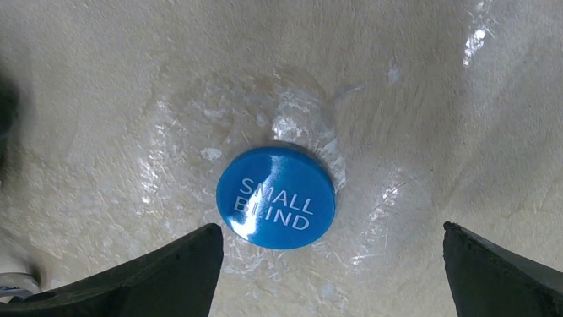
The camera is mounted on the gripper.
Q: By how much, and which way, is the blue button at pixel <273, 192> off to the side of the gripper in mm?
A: 24 millimetres left.
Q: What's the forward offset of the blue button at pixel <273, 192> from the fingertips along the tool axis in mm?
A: I'd say 13 millimetres.
